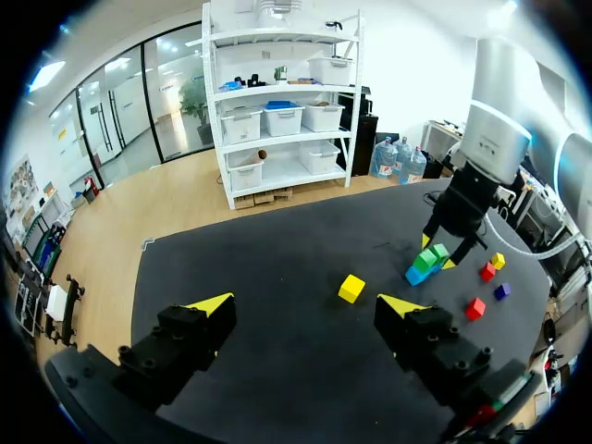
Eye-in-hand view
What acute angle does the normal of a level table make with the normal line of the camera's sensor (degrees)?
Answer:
about 47 degrees
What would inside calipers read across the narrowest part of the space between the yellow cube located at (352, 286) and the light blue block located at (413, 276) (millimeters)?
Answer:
about 99 millimetres
